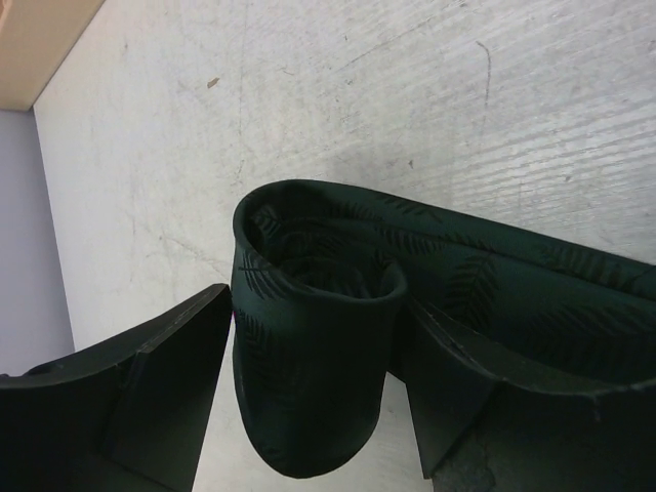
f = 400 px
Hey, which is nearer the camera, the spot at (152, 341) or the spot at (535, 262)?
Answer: The spot at (152, 341)
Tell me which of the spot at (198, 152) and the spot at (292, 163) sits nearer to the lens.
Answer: The spot at (292, 163)
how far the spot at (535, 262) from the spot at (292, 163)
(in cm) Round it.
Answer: 11cm
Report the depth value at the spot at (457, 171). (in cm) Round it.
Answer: 14cm
